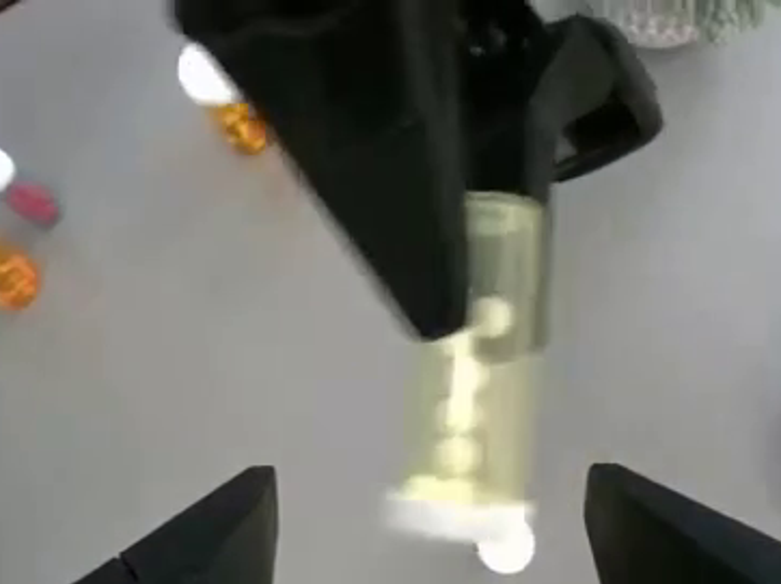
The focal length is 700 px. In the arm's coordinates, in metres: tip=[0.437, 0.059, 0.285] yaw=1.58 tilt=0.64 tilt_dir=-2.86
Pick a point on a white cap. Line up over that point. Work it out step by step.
White cap: pixel (456, 518)
Spot straight below the gripper: (456, 507)
Offset right in the picture ≈ 0.000 m
Offset up in the picture ≈ -0.002 m
Picture right, in the arm's axes = (cos(yaw), sin(yaw)) = (cos(1.58), sin(1.58)) = (-0.009, 1.000)
Picture up, in the arm's axes = (-sin(yaw), cos(yaw)) = (-1.000, -0.009)
Move = offset right · picture right + offset up · picture up = 0.000 · (-0.009, 1.000) + (-0.002) · (-1.000, -0.009) = (0.002, 0.000) m
New position = tip + move = (0.437, 0.059) + (0.002, 0.000) = (0.439, 0.059) m
Distance to move = √(0.002² + 0.000²) = 0.002 m
Lined up before the move (within 0.02 m)? 0.002 < 0.02, so yes
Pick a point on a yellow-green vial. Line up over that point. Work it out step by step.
Yellow-green vial: pixel (488, 348)
Spot straight below the gripper: (456, 507)
Offset right in the picture ≈ 0.006 m
Offset up in the picture ≈ 0.027 m
Picture right, in the arm's axes = (cos(yaw), sin(yaw)) = (cos(1.58), sin(1.58)) = (-0.009, 1.000)
Picture up, in the arm's axes = (-sin(yaw), cos(yaw)) = (-1.000, -0.009)
Move = offset right · picture right + offset up · picture up = 0.006 · (-0.009, 1.000) + 0.027 · (-1.000, -0.009) = (-0.027, 0.006) m
New position = tip + move = (0.437, 0.059) + (-0.027, 0.006) = (0.410, 0.065) m
Distance to move = √((-0.027)² + 0.006²) = 0.028 m
Lined up before the move (within 0.02 m)? 0.028 ≥ 0.02, so no
